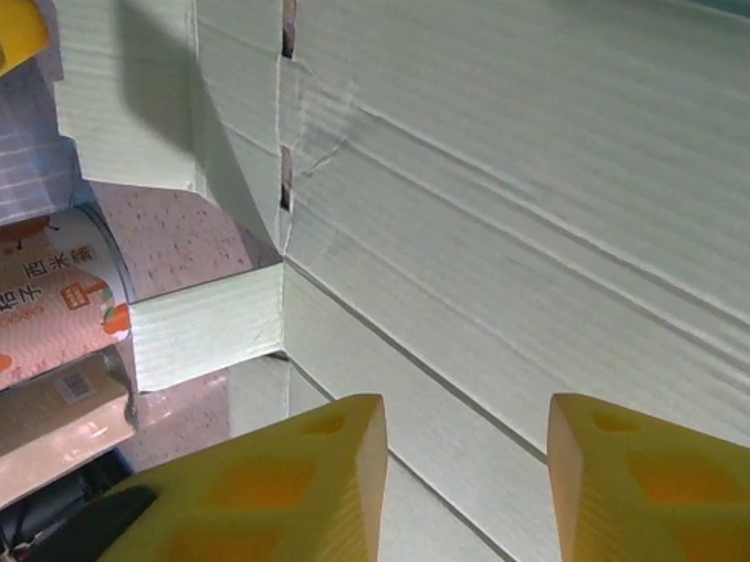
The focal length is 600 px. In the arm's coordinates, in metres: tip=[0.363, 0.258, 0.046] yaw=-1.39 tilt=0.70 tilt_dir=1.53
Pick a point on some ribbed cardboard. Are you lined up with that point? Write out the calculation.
Ribbed cardboard: pixel (608, 180)
Going straight down, the gripper lands at: (578, 332)
Gap right in the image: about 0.005 m
Gap up in the image: about 0.032 m
Image right, in the arm's axes = (cos(yaw), sin(yaw)) = (cos(-1.39), sin(-1.39)) = (0.180, -0.984)
Image up, in the arm's axes = (-sin(yaw), cos(yaw)) = (0.984, 0.180)
Move = gap right * image right + gap up * image up = 0.005 * (0.180, -0.984) + 0.032 * (0.984, 0.180) = (0.032, 0.001) m
New position = tip + move = (0.363, 0.258) + (0.032, 0.001) = (0.395, 0.259) m
Length of the move = sqrt(0.032^2 + 0.001^2) = 0.032 m
Lined up (within 0.02 m)? 0.032 >= 0.02, so no
